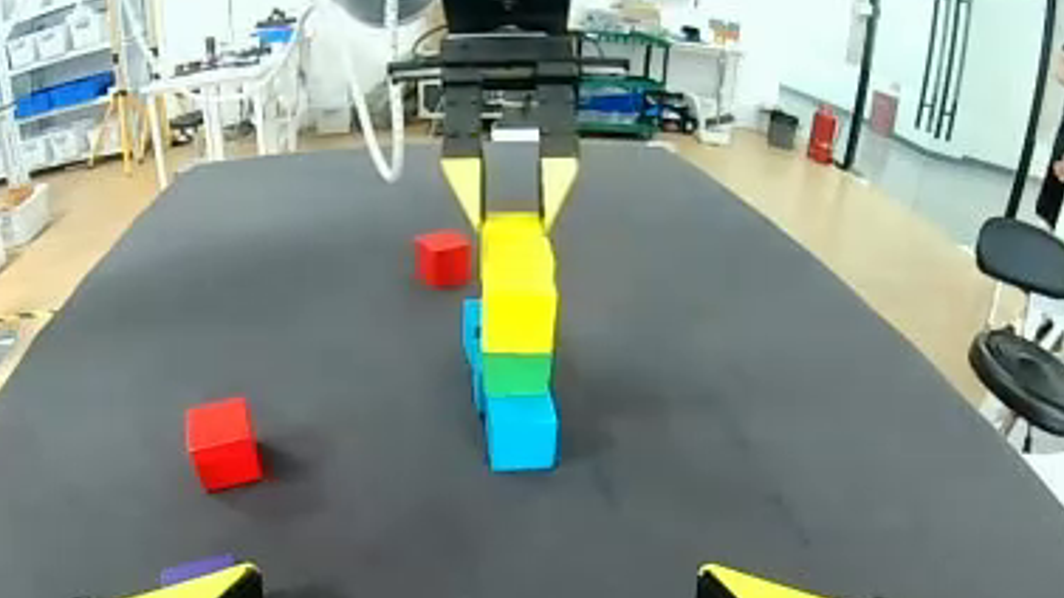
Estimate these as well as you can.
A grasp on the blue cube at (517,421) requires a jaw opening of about 3 cm.
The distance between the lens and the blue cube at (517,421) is 27 cm.
